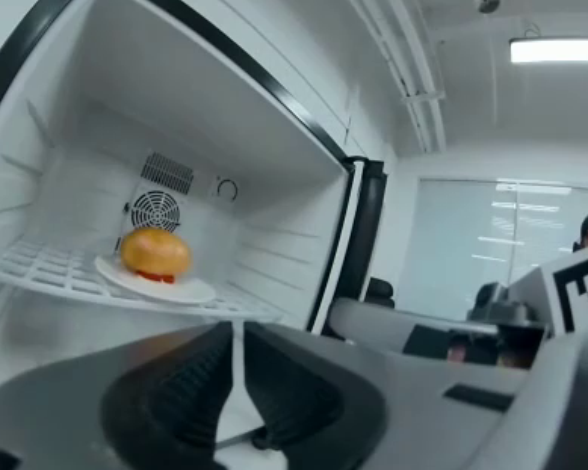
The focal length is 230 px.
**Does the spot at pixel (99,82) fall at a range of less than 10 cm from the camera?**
no

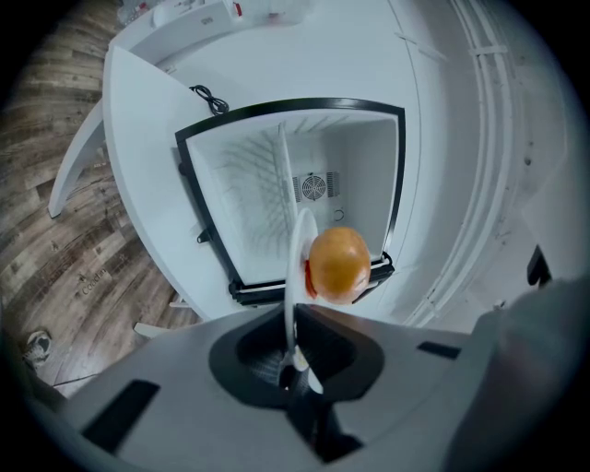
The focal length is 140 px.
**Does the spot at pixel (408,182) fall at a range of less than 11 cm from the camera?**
no

